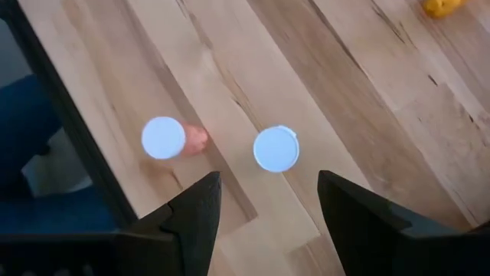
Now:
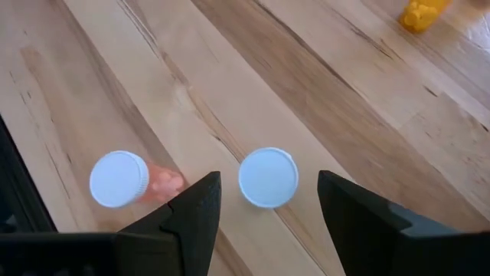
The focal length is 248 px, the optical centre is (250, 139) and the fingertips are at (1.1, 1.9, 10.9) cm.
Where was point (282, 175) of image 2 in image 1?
[286, 150]
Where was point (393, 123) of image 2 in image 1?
[392, 106]
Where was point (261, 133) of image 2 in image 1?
[275, 102]
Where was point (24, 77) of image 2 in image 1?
[67, 28]
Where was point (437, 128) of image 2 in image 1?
[429, 115]
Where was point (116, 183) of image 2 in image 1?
[163, 142]
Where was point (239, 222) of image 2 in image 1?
[252, 177]
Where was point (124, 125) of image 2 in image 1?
[157, 83]
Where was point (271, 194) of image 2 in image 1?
[277, 163]
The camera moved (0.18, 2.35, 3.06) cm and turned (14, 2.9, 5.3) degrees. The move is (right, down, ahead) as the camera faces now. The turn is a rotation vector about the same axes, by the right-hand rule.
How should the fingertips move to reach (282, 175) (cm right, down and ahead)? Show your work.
Match in image 1: (286, 150)
Lens distortion: small
With the camera's turn undone = (286, 150) rotated by (-14, -2.9, -5.3) degrees = (278, 209)
Shift in y = 209 - 175 = 34 px
Pixels from centre = 209 - 139 = 70 px
Depth = (focal length * move down - pixels from centre * move ahead) / shift = (248 * 2.35 - 70 * 3.06) / 34 = (582.8 - 214.2) / 34 = 368.6 / 34 = 10.8 cm
Right of the camera = (x - centre x) * depth / focal length = (282 - 250) * 10.8 / 248 = 1.4 cm
Down from the camera = (y - centre y) * depth / focal length = (175 - 139) * 10.8 / 248 = 1.6 cm
From the fingertips = (right, down, depth) - fingertips = (1.4, 1.6, 10.8) - (1.1, 1.9, 10.9) = (0.3, -0.3, -0.1) cm
Between the fingers? yes
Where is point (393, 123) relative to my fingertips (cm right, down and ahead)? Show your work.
Match in image 1: (392, 106)
Lens distortion: small
With the camera's turn undone = (392, 106) rotated by (-14, -2.9, -5.3) degrees = (374, 155)
Shift in y = 155 - 123 = 32 px
Pixels from centre = 155 - 139 = 16 px
Depth = (focal length * move down - pixels from centre * move ahead) / shift = (248 * 2.35 - 16 * 3.06) / 32 = (582.8 - 48.96) / 32 = 533.84 / 32 = 16.7 cm
Right of the camera ~ 9.8 cm
Down from the camera ~ -1.1 cm
From the fingertips = (right, down, depth) - fingertips = (9.8, -1.1, 16.7) - (1.1, 1.9, 10.9) = (8.7, -3.0, 5.8) cm
Between the fingers? no
